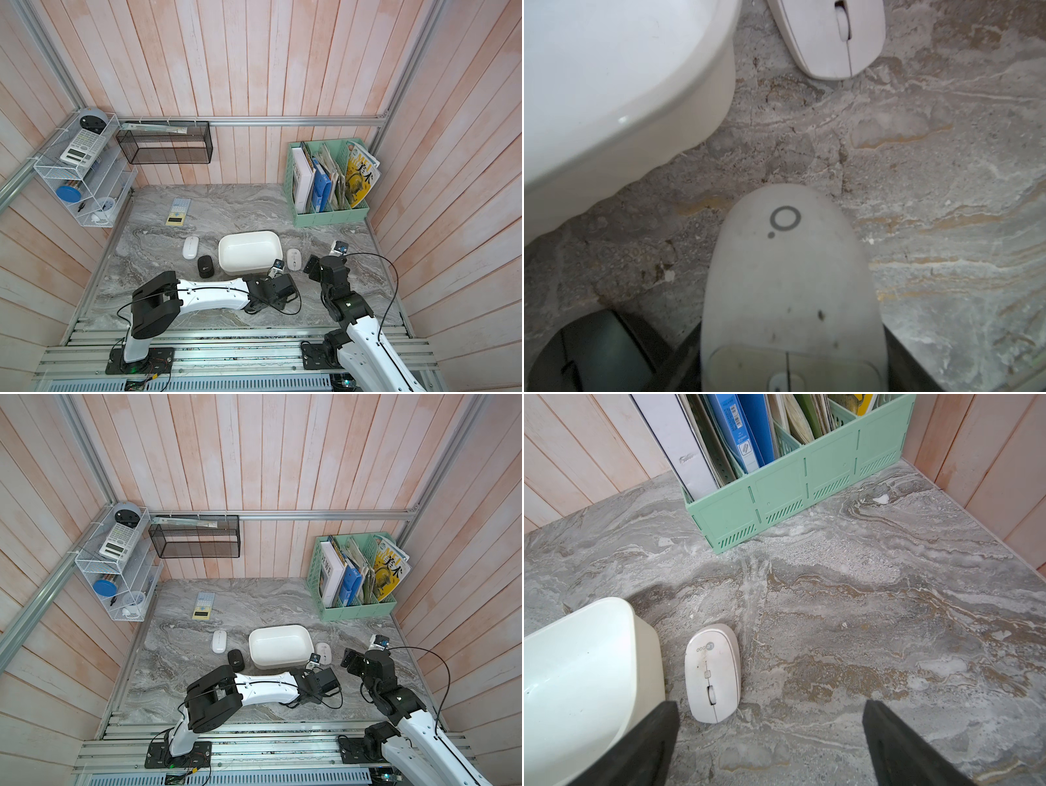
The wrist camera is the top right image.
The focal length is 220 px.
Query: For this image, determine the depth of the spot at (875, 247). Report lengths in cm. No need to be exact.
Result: 13 cm
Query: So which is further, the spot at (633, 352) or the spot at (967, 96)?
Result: the spot at (967, 96)
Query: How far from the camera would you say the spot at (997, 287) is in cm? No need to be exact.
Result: 14 cm
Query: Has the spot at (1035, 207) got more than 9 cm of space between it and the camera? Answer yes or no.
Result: yes
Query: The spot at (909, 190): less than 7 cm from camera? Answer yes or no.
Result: no
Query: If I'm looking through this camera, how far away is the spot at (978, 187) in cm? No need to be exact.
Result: 14 cm
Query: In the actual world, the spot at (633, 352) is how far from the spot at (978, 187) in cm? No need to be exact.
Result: 21 cm
